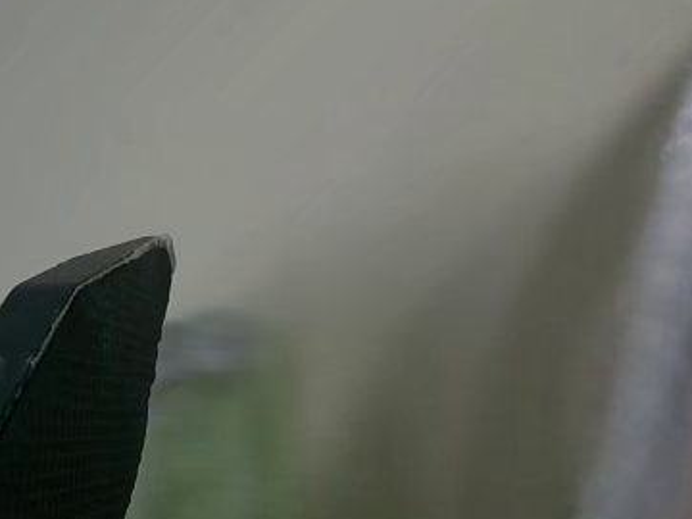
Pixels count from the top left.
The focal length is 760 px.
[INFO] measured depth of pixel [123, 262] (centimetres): 8.8
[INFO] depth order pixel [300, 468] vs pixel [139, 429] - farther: pixel [300, 468]
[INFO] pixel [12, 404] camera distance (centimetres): 6.3
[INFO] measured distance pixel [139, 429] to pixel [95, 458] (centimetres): 1.4
